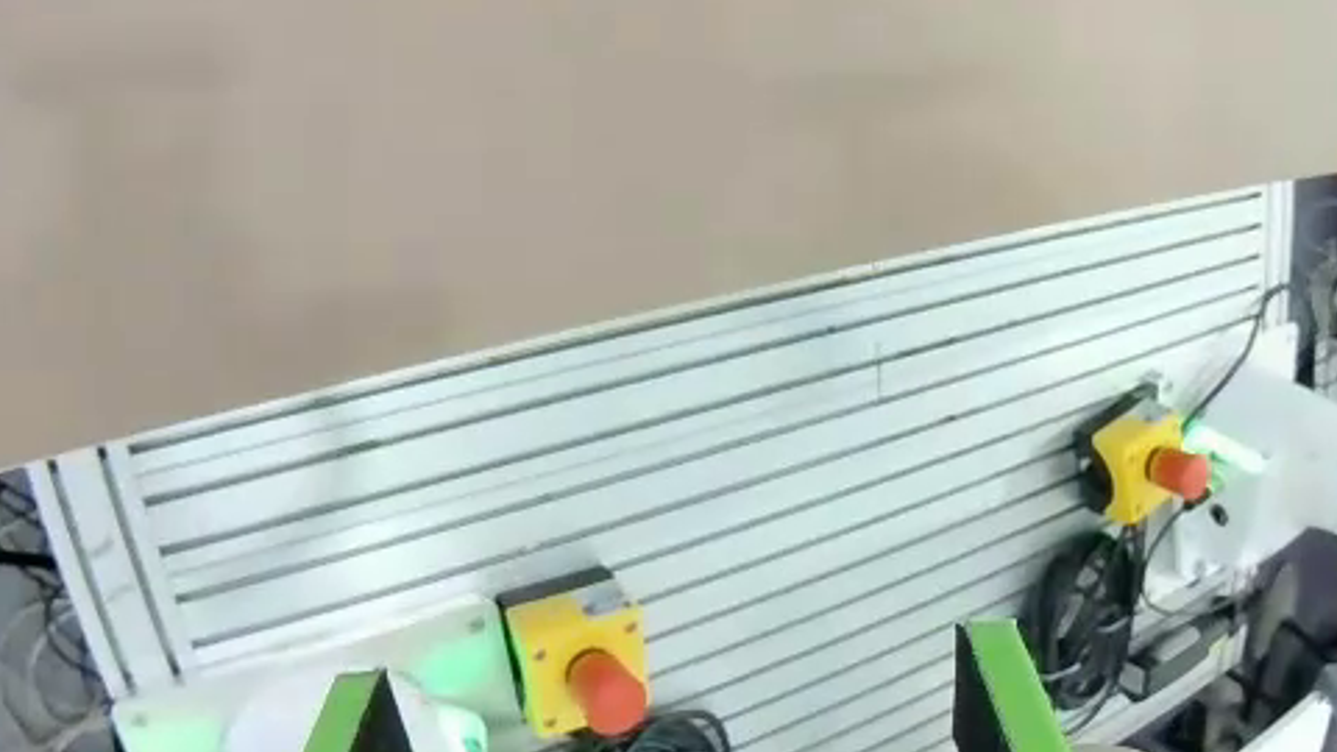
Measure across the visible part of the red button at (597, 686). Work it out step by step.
True size ≈ 5.1 cm
Edge pixels: (573, 662), (636, 725)
Size in pixels = √((636 − 573)² + (725 − 662)²) = 89 px
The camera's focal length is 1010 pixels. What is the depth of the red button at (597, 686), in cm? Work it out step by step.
Depth = focal length × true size / size in pixels = 1010 × 5.1 / 89 = 57.9 cm
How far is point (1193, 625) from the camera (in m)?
0.94
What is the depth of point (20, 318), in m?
0.33
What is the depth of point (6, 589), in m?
1.17
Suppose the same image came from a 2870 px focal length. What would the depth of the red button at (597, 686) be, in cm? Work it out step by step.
Depth = focal length × true size / size in pixels = 2870 × 5.1 / 89 = 164.5 cm
